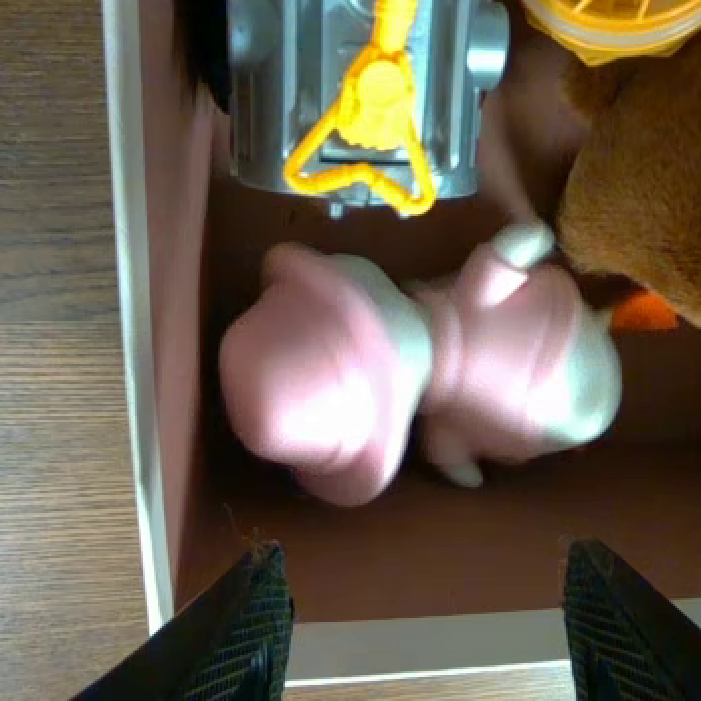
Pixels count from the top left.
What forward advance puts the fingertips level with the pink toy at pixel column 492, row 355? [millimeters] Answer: In the pointing direction, the distance still to close between the jaws and the pink toy at pixel column 492, row 355 is 72 mm.
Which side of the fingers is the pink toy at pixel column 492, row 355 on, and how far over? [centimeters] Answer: The lateral shift required before the jaws line up with the pink toy at pixel column 492, row 355 is 1.5 cm right.
